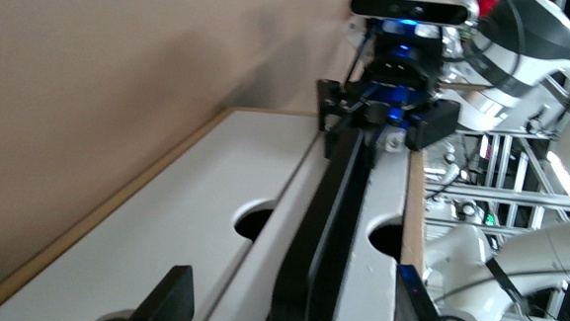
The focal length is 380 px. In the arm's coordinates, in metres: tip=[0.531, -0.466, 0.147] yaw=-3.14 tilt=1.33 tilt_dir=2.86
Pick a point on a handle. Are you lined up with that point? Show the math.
Handle: at (316, 255)
Going straight down, the gripper lands at: (18, 228)
Error right in the image ≈ -0.001 m
Error up in the image ≈ 0.012 m (measured in the arm's xy plane; from this camera angle, the point appears below the landing spot)
Image right, in the arm's axes = (cos(yaw), sin(yaw)) = (cos(-3.14), sin(-3.14)) = (-1.000, -0.002)
Image up, in the arm's axes = (-sin(yaw), cos(yaw)) = (0.002, -1.000)
Move = error right × image right + error up × image up = -0.001 × (-1.000, -0.002) + 0.012 × (0.002, -1.000) = (0.001, -0.012) m
New position = tip + move = (0.531, -0.466) + (0.001, -0.012) = (0.532, -0.478) m
Length of the move = √(0.001² + (-0.012)²) = 0.012 m
Lined up (within 0.02 m)? 0.012 < 0.02, so yes
